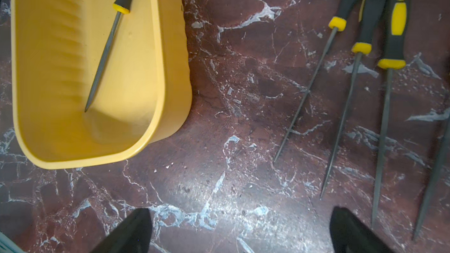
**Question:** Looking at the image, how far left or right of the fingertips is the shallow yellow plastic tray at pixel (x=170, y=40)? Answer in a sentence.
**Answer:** Laterally, the shallow yellow plastic tray at pixel (x=170, y=40) lies away from the gripper tips by 0.058m left.

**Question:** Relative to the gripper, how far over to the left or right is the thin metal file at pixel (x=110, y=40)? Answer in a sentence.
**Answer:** The sideways correction needed to align the end effector with the thin metal file at pixel (x=110, y=40) is 0.151m left.

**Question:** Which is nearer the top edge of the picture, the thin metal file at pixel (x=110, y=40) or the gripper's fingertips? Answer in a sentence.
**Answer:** The thin metal file at pixel (x=110, y=40) is nearer the top of the picture than the gripper's fingertips.

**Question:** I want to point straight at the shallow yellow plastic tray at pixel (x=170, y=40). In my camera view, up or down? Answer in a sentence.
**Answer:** In the camera picture, the vertical way to aim at the shallow yellow plastic tray at pixel (x=170, y=40) is up.

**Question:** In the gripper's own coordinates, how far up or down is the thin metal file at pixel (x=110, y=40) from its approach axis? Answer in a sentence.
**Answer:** In the end effector frame, the vertical misalignment between the approach axis and the thin metal file at pixel (x=110, y=40) is 0.031m up.

